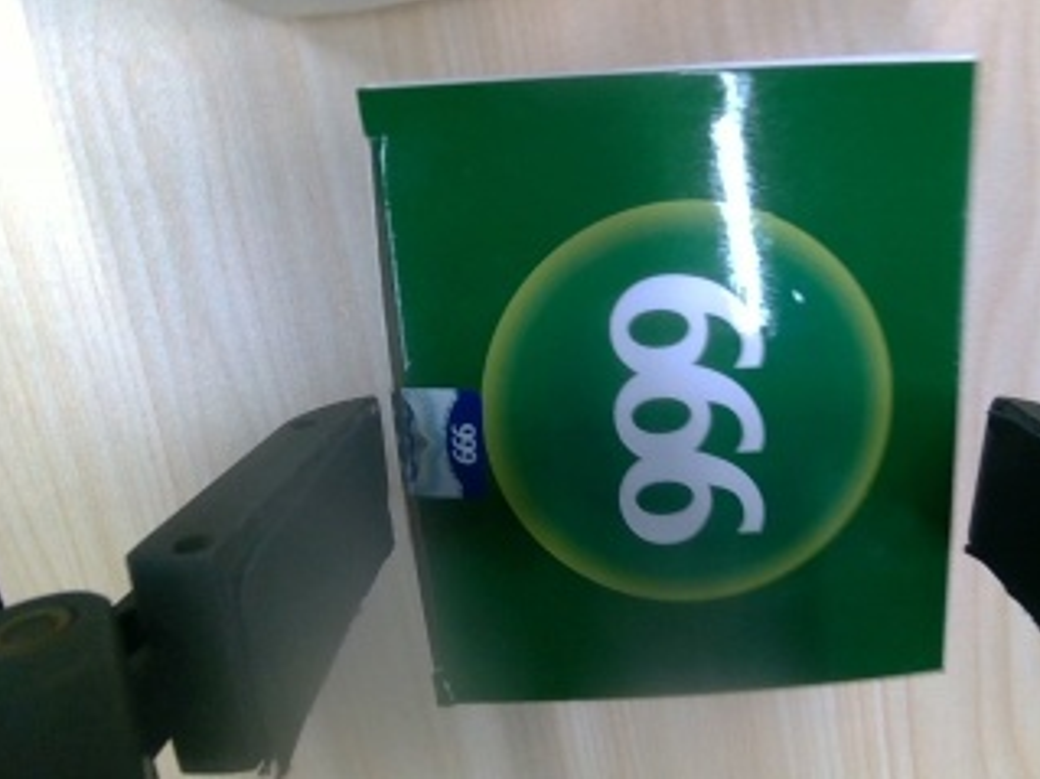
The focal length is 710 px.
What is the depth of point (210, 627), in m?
0.061
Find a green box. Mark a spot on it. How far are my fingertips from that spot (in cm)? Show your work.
Where the fingertips would meet: at (674, 428), depth ≈ 11.2 cm
Green box: at (673, 233), depth ≈ 8.6 cm
Forward = object depth - fingertip depth = 8.6 - 11.2 = -2.6 cm
Right of the fingertips ≈ -0.2 cm
Down from the fingertips ≈ -2.5 cm
Straight-line distance = sqrt(forward^2 + right^2 + down^2) = sqrt((-2.6)^2 + (-0.2)^2 + (-2.5)^2) = 3.6 cm
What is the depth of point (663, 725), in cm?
18.8
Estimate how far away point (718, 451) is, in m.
0.092
